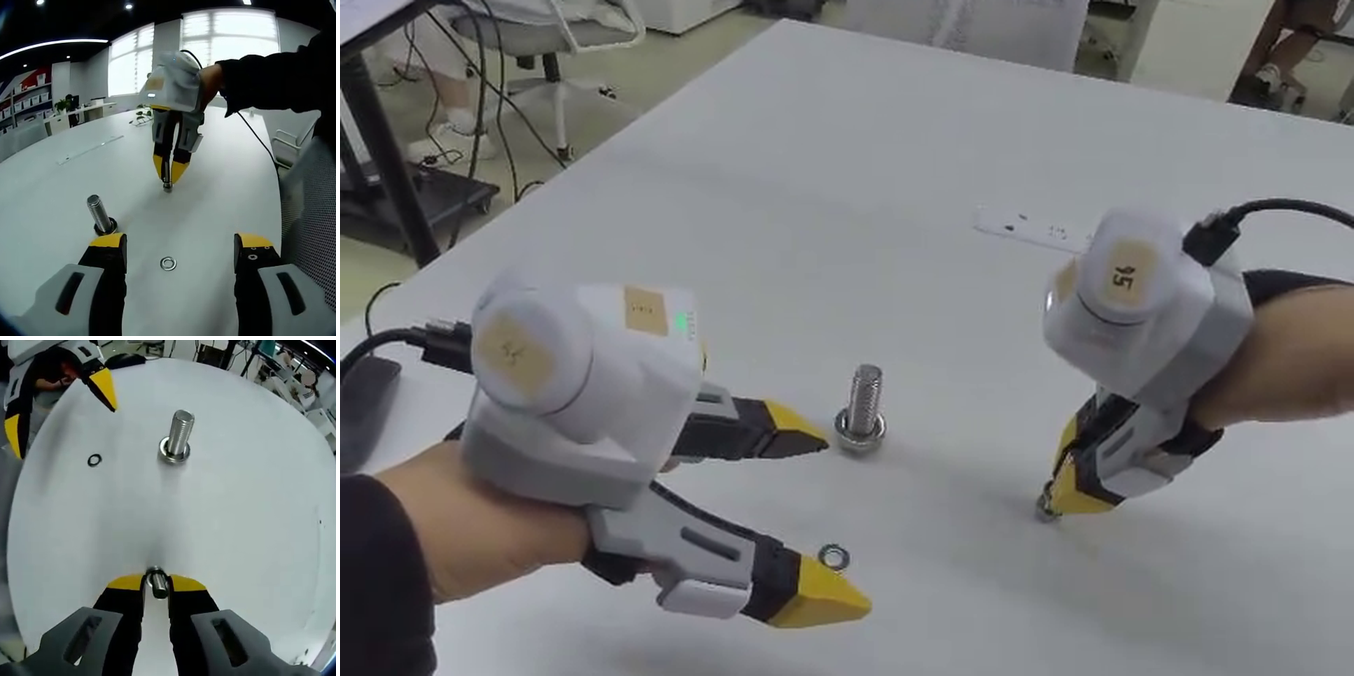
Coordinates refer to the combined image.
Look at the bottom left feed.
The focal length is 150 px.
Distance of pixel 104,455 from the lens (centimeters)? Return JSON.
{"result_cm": 16.2}
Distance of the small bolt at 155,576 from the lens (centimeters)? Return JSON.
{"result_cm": 12.5}
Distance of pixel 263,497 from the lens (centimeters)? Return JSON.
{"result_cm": 18.0}
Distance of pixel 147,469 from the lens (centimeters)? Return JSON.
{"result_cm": 16.4}
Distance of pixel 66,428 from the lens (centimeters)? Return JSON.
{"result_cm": 16.8}
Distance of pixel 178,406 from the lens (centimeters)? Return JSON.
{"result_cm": 20.0}
